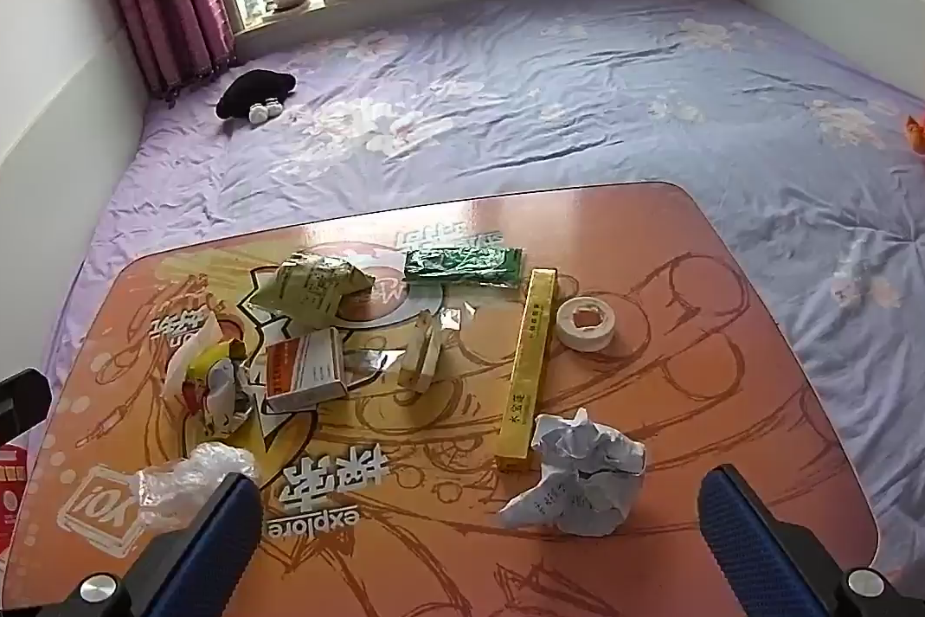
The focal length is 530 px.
Suppose someone at the camera is told the tape roll is rightward of the green packet @ (430,264). Were they told the truth? -> yes
To help a person at the camera spot the green packet @ (430,264), should I tell them it's right or left of the tape roll? -> left
